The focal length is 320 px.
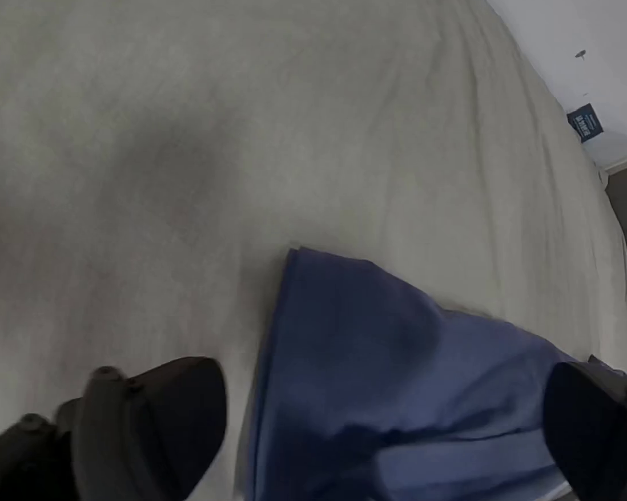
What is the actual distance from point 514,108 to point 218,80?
46.5 centimetres

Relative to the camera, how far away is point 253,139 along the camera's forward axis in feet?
0.500

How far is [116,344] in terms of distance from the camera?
102mm

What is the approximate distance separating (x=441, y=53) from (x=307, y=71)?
0.707ft

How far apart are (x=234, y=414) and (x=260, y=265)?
0.063 m

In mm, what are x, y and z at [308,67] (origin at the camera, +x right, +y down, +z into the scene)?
(-8, -113, 182)

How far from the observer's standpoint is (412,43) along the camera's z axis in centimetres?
26.4

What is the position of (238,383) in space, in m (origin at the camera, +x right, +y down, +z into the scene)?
(-0.031, 0.053, 0.124)

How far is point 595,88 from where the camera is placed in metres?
0.775

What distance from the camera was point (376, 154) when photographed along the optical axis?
19.9 centimetres

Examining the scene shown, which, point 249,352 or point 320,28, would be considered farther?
point 320,28

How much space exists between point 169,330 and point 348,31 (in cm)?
23.4

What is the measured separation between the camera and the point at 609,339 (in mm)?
487

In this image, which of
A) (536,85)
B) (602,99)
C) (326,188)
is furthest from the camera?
(602,99)

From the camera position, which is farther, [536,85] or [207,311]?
[536,85]

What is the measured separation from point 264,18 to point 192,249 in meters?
0.149

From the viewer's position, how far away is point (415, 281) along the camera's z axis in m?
0.193

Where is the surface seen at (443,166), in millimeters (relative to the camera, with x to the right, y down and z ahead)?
(104, -68, 241)

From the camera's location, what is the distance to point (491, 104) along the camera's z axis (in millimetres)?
346

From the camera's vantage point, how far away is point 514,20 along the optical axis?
728 mm

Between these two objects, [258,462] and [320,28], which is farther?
[320,28]

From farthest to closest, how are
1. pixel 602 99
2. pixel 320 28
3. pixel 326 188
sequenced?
pixel 602 99 → pixel 320 28 → pixel 326 188

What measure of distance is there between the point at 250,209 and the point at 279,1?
0.152 meters
